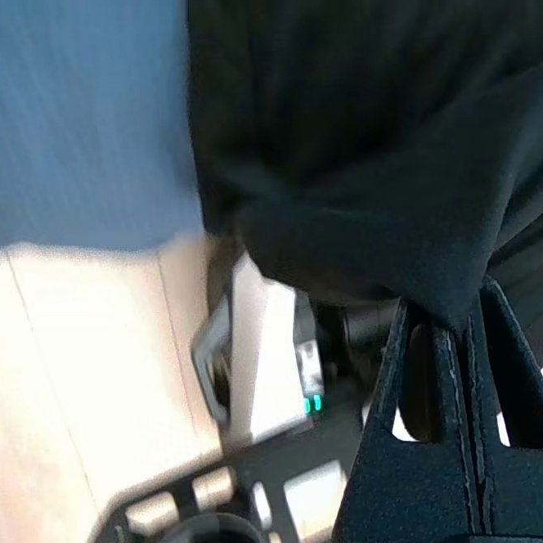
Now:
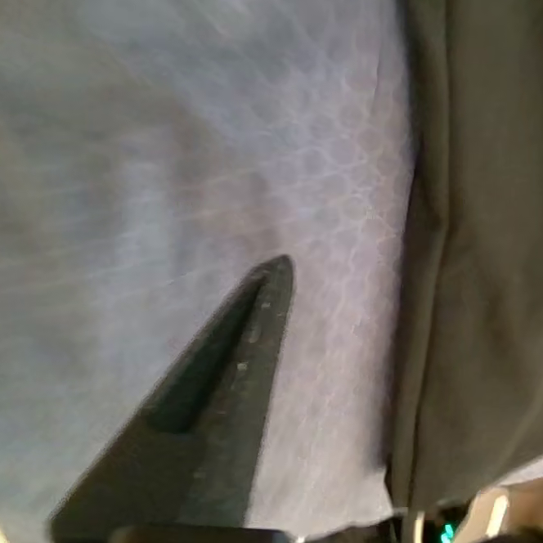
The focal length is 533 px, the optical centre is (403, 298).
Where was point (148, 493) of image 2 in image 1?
on the gripper
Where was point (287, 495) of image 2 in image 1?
[105, 143]
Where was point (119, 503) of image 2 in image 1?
on the gripper
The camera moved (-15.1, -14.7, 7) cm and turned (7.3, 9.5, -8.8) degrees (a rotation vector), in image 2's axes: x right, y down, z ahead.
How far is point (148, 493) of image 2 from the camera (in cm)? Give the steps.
Same point in image 1: it moves with the camera, so can't triangulate
Depth ≈ 6.9 cm
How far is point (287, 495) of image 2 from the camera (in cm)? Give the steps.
Same point in image 1: (105, 143)
Lens distortion: small
Corrected for the turn = (105, 143) rotated by (-7.3, -9.5, 8.8) degrees = (16, 148)
Disparity in y = 148 - 495 = -347 px
Pixels from centre = 148 - 298 = -150 px
Depth = (focal length × move down - pixels from centre × move ahead) / disparity = (533 × (-14.7) - (-150) × 7) / (-347) = (-7835.1 - (-1050)) / (-347) = -6785.1 / (-347) = 19.6 cm
